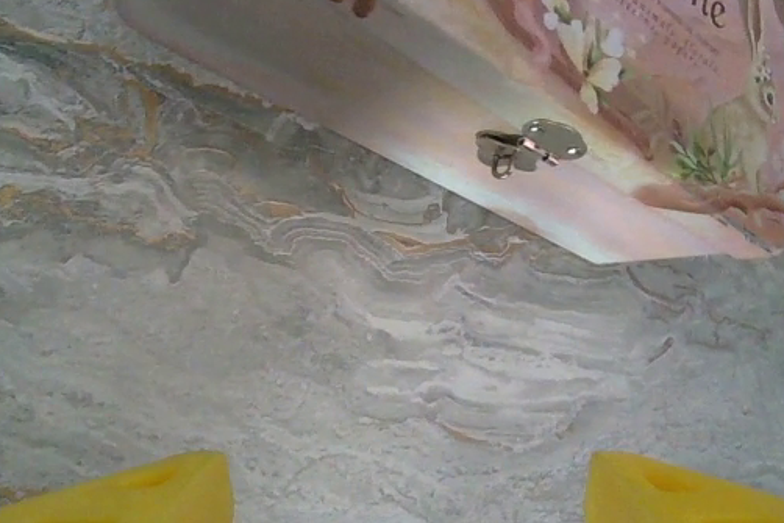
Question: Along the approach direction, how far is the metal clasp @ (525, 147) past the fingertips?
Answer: Approximately 11.2 centimetres.

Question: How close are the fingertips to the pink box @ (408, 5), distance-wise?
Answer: Approximately 10.6 centimetres.

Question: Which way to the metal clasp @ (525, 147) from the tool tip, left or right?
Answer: Right.

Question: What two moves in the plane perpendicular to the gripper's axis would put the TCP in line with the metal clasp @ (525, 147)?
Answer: 3.5 centimetres right, 2.1 centimetres up.

